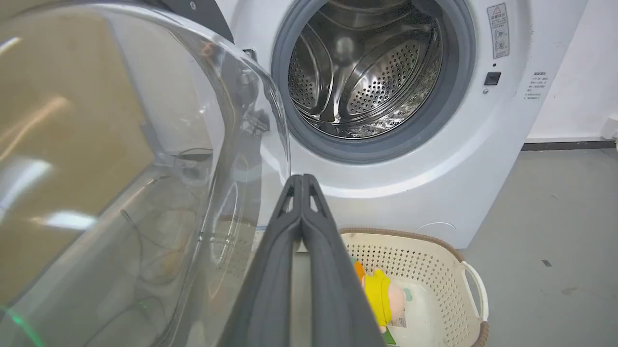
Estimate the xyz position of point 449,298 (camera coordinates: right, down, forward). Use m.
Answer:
(0.303, 0.280, 0.491)

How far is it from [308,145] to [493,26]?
355mm

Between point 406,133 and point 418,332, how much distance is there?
0.428 m

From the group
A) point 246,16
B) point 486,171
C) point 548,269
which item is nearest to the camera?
point 246,16

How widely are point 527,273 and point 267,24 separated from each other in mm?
834

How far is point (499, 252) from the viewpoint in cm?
63.9

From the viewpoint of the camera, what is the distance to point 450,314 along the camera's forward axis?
474 millimetres

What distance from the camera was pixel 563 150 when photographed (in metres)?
1.007

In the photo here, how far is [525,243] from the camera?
654mm

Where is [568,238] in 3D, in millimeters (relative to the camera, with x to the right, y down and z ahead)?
(774, 211, 649)

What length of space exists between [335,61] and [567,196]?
94.2 cm

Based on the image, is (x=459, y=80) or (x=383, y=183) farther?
(x=383, y=183)

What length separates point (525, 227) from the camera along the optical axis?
0.698 metres

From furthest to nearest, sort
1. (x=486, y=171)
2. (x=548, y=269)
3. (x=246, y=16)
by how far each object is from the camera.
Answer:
(x=548, y=269) → (x=486, y=171) → (x=246, y=16)

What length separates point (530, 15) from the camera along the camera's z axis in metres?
0.315

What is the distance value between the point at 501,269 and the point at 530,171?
0.552 meters

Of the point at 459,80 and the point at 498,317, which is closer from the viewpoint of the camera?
the point at 459,80

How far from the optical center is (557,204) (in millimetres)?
761

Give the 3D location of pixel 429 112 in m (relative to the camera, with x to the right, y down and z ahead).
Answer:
(0.233, -0.104, 0.444)

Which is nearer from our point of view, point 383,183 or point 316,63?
point 383,183

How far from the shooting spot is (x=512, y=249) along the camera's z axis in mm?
643

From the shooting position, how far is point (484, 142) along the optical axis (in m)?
0.436

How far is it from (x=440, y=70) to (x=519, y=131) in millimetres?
187
